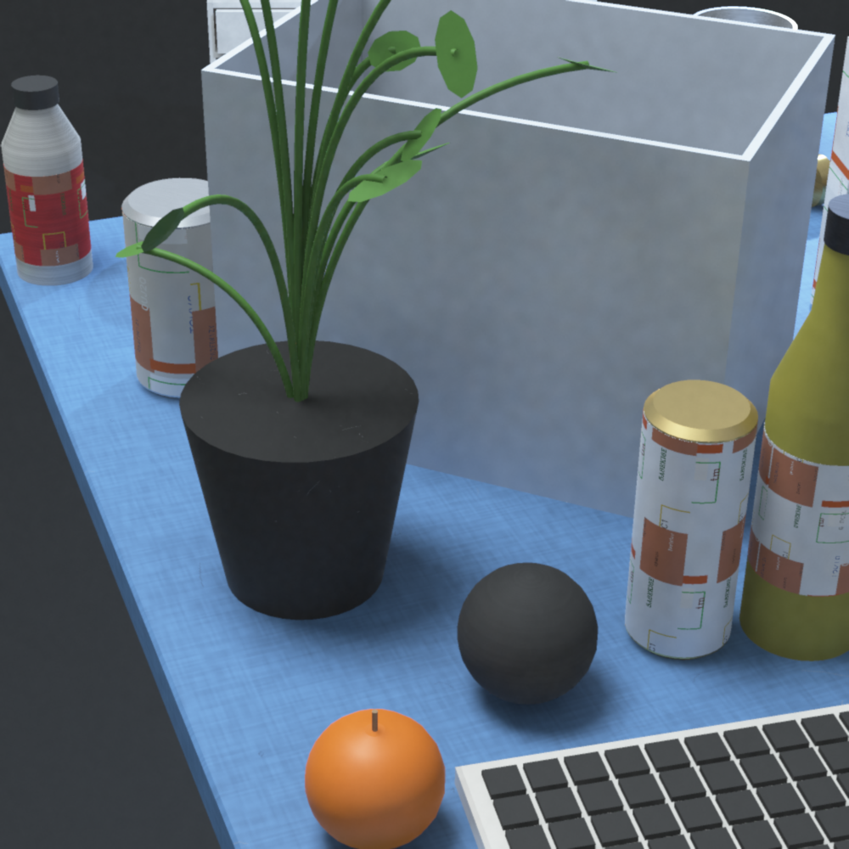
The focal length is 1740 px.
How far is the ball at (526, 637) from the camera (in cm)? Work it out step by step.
Actual size ≈ 6.5 cm
Opposite edges: (522, 703), (532, 563)
Size in pixels = sqrt((532 - 522)^2 + (703 - 563)^2) = 140 px
Distance from the camera = focal length * actual size / size in pixels = 1740 * 6.5 / 140 = 80.8 cm
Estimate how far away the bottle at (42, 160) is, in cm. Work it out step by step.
Actual size ≈ 14.2 cm
Opposite edges: (33, 76), (56, 284)
Size in pixels = sqrt((56 - 33)^2 + (284 - 76)^2) = 209 px
Distance from the camera = focal length * actual size / size in pixels = 1740 * 14.2 / 209 = 118.2 cm
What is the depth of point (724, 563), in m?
0.831
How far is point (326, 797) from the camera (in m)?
0.724
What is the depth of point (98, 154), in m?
3.666
